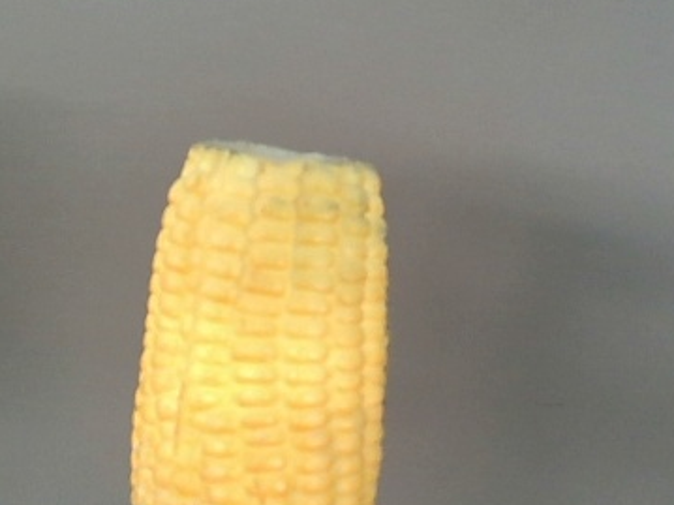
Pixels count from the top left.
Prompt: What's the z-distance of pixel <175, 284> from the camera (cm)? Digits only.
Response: 12.4

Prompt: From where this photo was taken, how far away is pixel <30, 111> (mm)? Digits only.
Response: 329

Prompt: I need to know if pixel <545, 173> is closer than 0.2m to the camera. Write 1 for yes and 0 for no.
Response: 0

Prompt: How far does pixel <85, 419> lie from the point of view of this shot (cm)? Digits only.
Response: 37.7

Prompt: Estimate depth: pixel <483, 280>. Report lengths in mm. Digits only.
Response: 358

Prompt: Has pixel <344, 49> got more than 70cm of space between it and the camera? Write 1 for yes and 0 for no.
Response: 0

